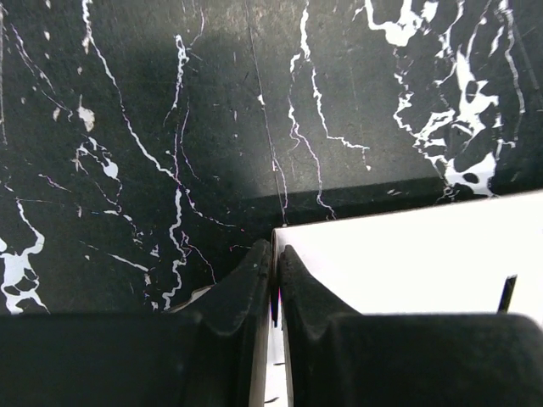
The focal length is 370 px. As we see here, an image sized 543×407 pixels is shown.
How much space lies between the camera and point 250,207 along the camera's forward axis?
6.66 inches

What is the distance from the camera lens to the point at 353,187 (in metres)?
0.173

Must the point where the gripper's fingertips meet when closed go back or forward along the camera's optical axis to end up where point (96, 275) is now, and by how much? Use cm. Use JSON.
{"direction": "forward", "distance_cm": 2.0}

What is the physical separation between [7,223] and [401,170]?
0.577 ft

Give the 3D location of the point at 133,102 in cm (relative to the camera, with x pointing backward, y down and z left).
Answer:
(-14.6, -4.0, 5.4)

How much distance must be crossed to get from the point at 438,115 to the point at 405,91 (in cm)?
2.1

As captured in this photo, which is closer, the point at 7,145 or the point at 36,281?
the point at 7,145

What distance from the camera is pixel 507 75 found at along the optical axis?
0.165 m

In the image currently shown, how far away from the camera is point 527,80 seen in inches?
6.59

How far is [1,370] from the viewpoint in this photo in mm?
31

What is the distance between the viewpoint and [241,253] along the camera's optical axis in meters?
0.177

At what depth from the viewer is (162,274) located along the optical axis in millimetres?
174

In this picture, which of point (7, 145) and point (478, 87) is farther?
point (478, 87)

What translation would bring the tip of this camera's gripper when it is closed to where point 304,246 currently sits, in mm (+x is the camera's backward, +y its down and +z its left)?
(-14, 0, -13)

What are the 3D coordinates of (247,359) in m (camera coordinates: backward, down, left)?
(-0.067, 0.029, 0.004)

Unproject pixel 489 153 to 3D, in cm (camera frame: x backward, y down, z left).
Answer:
(-17.8, -2.5, -10.8)

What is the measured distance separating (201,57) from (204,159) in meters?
0.041

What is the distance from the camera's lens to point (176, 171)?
0.158 m

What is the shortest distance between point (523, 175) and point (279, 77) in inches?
5.39

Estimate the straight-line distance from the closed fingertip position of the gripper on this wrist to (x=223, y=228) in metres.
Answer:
0.033

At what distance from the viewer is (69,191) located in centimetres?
15.4

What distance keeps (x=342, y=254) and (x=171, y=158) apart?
0.283 feet

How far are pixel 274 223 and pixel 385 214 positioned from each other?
0.174 feet

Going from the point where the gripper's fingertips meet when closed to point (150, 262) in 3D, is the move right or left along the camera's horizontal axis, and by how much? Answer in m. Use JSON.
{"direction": "left", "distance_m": 0.057}
